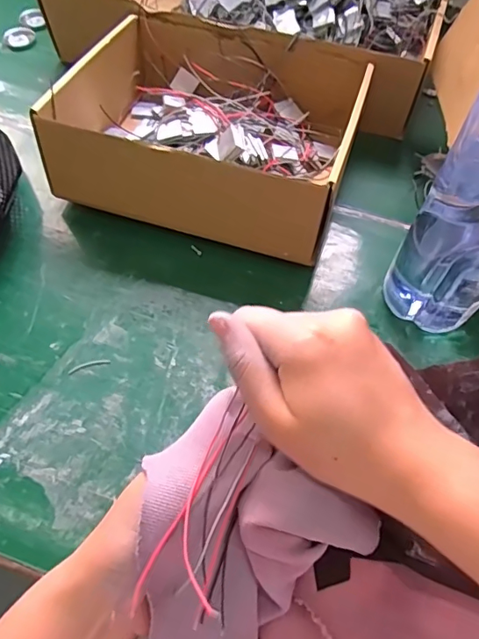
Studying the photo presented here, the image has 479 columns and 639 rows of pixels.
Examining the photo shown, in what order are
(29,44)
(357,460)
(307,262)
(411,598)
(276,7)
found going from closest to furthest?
(357,460)
(411,598)
(307,262)
(276,7)
(29,44)

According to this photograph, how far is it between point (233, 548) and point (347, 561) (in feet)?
0.234

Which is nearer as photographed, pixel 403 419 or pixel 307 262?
pixel 403 419

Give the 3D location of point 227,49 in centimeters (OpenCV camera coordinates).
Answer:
(-1.0, -22.3, 41.7)

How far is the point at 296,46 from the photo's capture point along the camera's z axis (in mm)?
407

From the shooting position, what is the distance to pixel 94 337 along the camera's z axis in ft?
1.100

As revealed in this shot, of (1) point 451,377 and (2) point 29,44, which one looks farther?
(2) point 29,44

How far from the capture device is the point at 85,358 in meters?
0.328

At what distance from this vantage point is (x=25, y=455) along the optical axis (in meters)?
0.296

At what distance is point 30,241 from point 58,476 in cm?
18.1

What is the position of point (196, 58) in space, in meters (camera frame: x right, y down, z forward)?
(-0.036, -0.223, 0.430)

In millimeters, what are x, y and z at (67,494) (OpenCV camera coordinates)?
(-98, 99, 285)

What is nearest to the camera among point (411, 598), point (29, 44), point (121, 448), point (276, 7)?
point (411, 598)

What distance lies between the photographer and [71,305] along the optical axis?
0.348m

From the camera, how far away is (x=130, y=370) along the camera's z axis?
0.323 metres

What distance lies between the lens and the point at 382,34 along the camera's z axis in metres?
0.485

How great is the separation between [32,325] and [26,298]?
0.076 ft

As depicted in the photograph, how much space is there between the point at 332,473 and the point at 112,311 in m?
0.201

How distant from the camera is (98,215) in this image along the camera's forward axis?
1.268 feet

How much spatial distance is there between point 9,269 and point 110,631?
9.75 inches

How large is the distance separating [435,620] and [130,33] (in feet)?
1.536

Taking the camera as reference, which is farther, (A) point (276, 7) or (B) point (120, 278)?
(A) point (276, 7)

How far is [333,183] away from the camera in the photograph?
303 millimetres
